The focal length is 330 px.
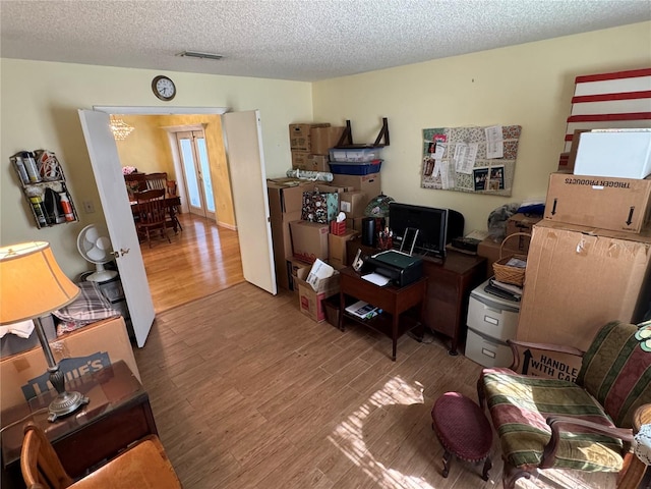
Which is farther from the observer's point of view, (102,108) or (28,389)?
(102,108)

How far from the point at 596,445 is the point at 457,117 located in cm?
255

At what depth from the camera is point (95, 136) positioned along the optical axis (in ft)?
8.11

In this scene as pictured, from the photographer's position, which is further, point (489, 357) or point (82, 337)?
point (489, 357)

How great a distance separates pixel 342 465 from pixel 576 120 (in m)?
2.68

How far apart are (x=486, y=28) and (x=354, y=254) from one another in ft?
6.56

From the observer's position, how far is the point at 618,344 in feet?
5.17

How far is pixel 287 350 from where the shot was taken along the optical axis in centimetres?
278

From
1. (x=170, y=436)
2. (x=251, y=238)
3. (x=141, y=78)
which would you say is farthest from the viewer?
(x=251, y=238)

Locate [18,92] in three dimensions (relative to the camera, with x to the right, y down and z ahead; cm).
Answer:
(-227, -113, 244)

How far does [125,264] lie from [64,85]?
58.9 inches

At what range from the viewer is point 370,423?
2.06m

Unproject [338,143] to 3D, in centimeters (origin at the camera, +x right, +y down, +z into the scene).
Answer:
(15, -119, 386)

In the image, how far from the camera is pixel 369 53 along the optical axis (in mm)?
2697

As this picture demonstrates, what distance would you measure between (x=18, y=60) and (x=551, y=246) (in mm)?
3862

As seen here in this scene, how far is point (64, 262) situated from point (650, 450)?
3.80 meters

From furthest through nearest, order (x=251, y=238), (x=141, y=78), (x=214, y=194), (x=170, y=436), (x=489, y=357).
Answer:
(x=214, y=194) → (x=251, y=238) → (x=141, y=78) → (x=489, y=357) → (x=170, y=436)

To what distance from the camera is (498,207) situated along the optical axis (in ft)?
9.43

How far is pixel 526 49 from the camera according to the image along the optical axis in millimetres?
2482

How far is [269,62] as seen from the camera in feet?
9.61

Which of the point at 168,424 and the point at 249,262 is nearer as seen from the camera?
the point at 168,424

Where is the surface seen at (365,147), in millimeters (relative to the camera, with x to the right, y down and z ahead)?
(428, -1036, 3506)

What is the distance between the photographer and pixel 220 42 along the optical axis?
2.23m
